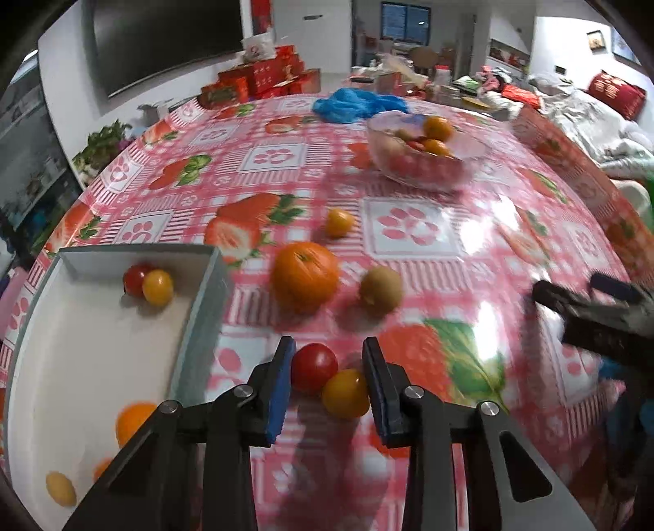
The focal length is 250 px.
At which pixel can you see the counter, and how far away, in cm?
[408, 228], 18.8 cm

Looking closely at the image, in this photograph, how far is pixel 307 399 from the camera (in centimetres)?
11.6

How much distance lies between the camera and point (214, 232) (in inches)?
7.51

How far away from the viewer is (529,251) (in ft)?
0.570

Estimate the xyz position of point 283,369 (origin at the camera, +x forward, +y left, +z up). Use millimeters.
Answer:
(94, 18, -36)

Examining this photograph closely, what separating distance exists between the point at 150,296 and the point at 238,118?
1.310 feet

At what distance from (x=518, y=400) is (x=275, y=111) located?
524 millimetres

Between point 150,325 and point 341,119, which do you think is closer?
point 150,325

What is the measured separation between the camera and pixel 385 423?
6.6cm

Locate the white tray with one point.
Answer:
(60, 367)

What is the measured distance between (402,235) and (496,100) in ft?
8.329

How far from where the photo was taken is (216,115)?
0.407m

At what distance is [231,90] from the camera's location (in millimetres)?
1370

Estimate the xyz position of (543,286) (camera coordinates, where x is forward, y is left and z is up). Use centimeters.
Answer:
(13.2, -15.3, -0.5)

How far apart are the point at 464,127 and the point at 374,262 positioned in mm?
402

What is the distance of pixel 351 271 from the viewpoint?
164 millimetres

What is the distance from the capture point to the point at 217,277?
129 mm

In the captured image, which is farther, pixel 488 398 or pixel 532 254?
pixel 532 254

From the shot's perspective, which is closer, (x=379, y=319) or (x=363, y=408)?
(x=363, y=408)
